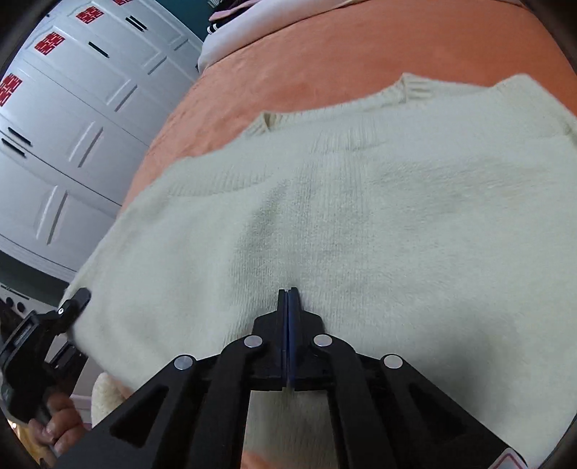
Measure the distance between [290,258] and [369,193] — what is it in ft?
0.197

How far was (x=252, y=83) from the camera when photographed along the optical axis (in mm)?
330

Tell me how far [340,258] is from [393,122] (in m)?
0.114

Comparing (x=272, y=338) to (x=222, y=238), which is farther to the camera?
(x=222, y=238)

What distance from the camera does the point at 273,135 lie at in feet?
0.634

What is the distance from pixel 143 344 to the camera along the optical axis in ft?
0.463

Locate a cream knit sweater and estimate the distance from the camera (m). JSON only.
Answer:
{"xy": [379, 224], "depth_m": 0.115}

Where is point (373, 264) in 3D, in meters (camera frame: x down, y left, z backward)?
(0.010, -0.042, -0.106)

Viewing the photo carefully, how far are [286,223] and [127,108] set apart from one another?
1437mm

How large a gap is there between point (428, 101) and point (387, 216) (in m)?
0.119

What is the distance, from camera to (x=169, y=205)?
0.669 feet

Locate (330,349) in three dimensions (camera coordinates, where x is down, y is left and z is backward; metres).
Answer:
(0.037, -0.014, -0.072)

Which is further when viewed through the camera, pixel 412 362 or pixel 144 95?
pixel 144 95

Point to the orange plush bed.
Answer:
(325,51)

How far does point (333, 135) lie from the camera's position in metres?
0.159

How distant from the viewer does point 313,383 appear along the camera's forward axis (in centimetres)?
6.4

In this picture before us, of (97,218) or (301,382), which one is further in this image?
(97,218)

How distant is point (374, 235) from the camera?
11.3 cm

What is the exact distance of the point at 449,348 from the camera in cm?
7.4
